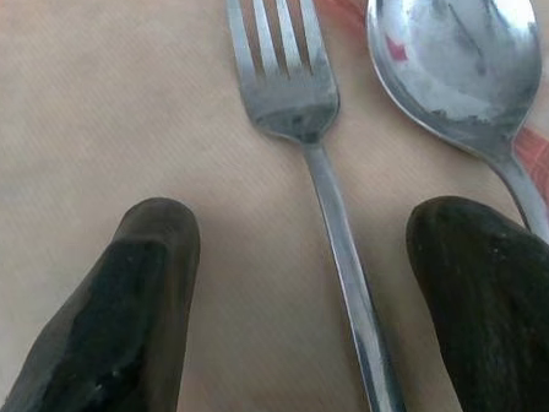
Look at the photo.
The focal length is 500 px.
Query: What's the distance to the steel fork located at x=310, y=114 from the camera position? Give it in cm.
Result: Roughly 11.9 cm from the viewpoint.
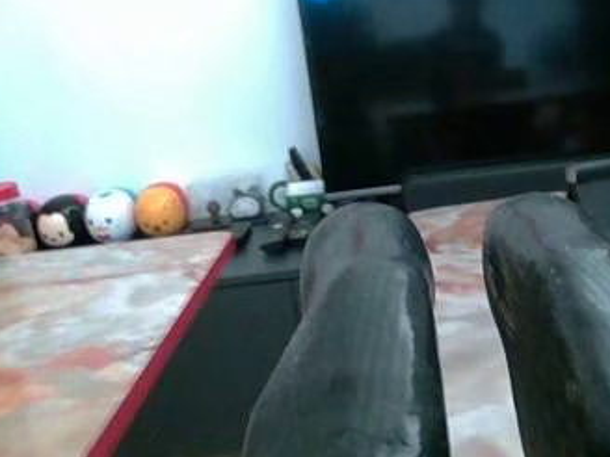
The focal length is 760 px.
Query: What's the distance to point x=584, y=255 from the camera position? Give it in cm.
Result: Roughly 7.4 cm from the viewpoint.
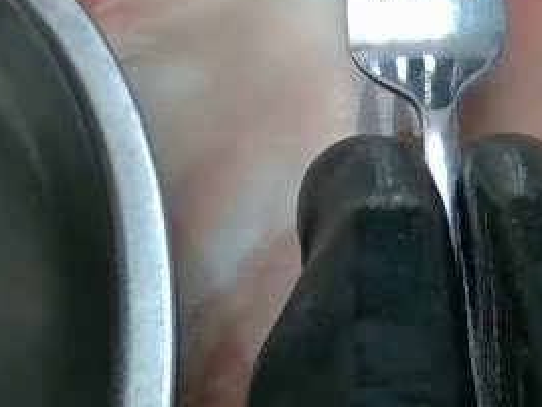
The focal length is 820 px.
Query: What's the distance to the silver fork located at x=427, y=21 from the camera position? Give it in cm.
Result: Roughly 13.4 cm from the viewpoint.
